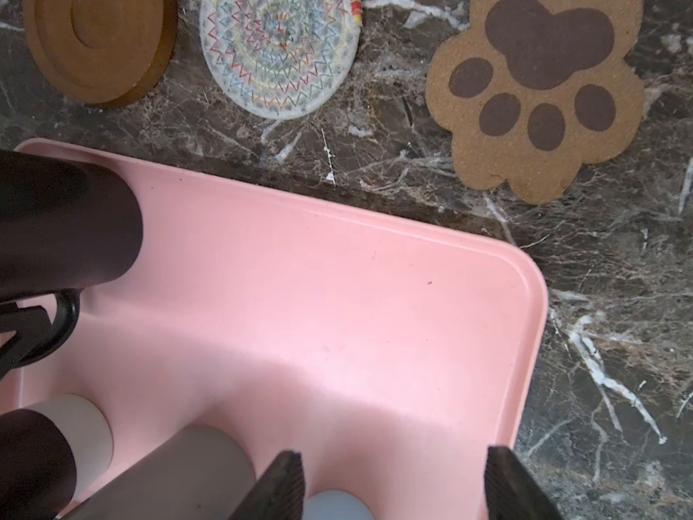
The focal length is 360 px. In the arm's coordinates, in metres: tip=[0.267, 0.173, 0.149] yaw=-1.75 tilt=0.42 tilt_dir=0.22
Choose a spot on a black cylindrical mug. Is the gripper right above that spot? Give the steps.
Black cylindrical mug: at (18, 221)
Going straight down, the gripper lands at: (433, 330)
Gap right in the image ≈ -0.206 m
Gap up in the image ≈ 0.061 m
Image right, in the arm's axes = (cos(yaw), sin(yaw)) = (cos(-1.75), sin(-1.75)) = (-0.178, -0.984)
Image up, in the arm's axes = (-sin(yaw), cos(yaw)) = (0.984, -0.178)
Move = gap right · image right + gap up · image up = -0.206 · (-0.178, -0.984) + 0.061 · (0.984, -0.178) = (0.097, 0.192) m
Target = tip + move = (0.267, 0.173) + (0.097, 0.192) = (0.364, 0.365) m
Distance to move = √(0.097² + 0.192²) = 0.215 m
Lined up (within 0.02 m)? 0.215 ≥ 0.02, so no
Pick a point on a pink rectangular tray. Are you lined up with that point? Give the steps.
Pink rectangular tray: at (326, 304)
Going straight down, the gripper lands at: (433, 330)
Gap right in the image ≈ -0.071 m
Gap up in the image ≈ 0.012 m
Image right, in the arm's axes = (cos(yaw), sin(yaw)) = (cos(-1.75), sin(-1.75)) = (-0.178, -0.984)
Image up, in the arm's axes = (-sin(yaw), cos(yaw)) = (0.984, -0.178)
Move = gap right · image right + gap up · image up = -0.071 · (-0.178, -0.984) + 0.012 · (0.984, -0.178) = (0.024, 0.068) m
Target = tip + move = (0.267, 0.173) + (0.024, 0.068) = (0.291, 0.241) m
Distance to move = √(0.024² + 0.068²) = 0.072 m
Lined up (within 0.02 m)? 0.072 ≥ 0.02, so no
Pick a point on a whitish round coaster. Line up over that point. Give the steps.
Whitish round coaster: at (279, 30)
Going straight down, the gripper lands at: (433, 330)
Gap right in the image ≈ -0.096 m
Gap up in the image ≈ 0.172 m
Image right, in the arm's axes = (cos(yaw), sin(yaw)) = (cos(-1.75), sin(-1.75)) = (-0.178, -0.984)
Image up, in the arm's axes = (-sin(yaw), cos(yaw)) = (0.984, -0.178)
Move = gap right · image right + gap up · image up = -0.096 · (-0.178, -0.984) + 0.172 · (0.984, -0.178) = (0.186, 0.064) m
Target = tip + move = (0.267, 0.173) + (0.186, 0.064) = (0.453, 0.237) m
Distance to move = √(0.186² + 0.064²) = 0.197 m
Lined up already (within 0.02 m)? 0.197 ≥ 0.02, so no
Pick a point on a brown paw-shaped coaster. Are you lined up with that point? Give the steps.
Brown paw-shaped coaster: at (551, 168)
Going straight down, the gripper lands at: (433, 330)
Gap right in the image ≈ 0.066 m
Gap up in the image ≈ 0.091 m
Image right, in the arm's axes = (cos(yaw), sin(yaw)) = (cos(-1.75), sin(-1.75)) = (-0.178, -0.984)
Image up, in the arm's axes = (-sin(yaw), cos(yaw)) = (0.984, -0.178)
Move = gap right · image right + gap up · image up = 0.066 · (-0.178, -0.984) + 0.091 · (0.984, -0.178) = (0.078, -0.081) m
Target = tip + move = (0.267, 0.173) + (0.078, -0.081) = (0.345, 0.092) m
Distance to move = √(0.078² + (-0.081)²) = 0.112 m
Lined up (within 0.02 m)? 0.112 ≥ 0.02, so no
